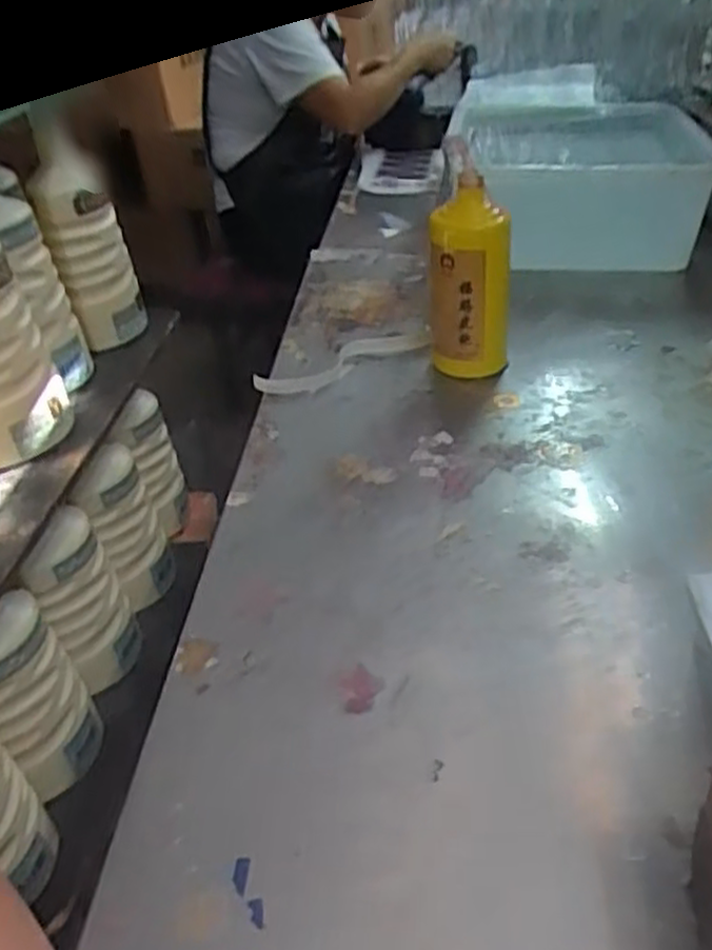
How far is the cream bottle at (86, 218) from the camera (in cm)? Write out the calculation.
Edge pixels: (40, 111), (125, 344)
Physical size ≈ 23.0 cm
Size in pixels = sqrt((125 - 40)^2 + (344 - 111)^2) = 248 px
Focal length ≈ 800 px
Distance from the camera = focal length * physical size / size in pixels = 800 * 23.0 / 248 = 74.2 cm
